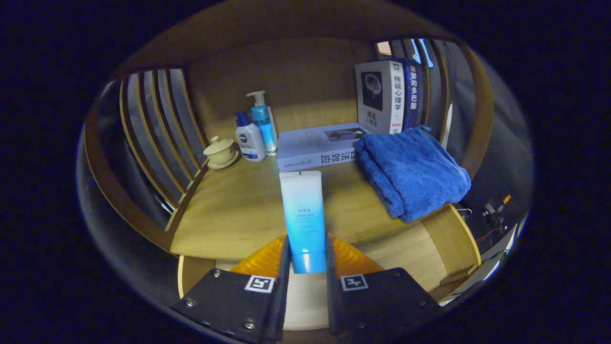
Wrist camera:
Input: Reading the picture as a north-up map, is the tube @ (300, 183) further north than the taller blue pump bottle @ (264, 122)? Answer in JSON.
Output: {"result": "no"}
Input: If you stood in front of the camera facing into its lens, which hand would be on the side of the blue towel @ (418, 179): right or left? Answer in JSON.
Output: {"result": "left"}
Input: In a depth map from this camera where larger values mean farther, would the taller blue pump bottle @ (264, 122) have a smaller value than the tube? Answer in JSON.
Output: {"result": "no"}
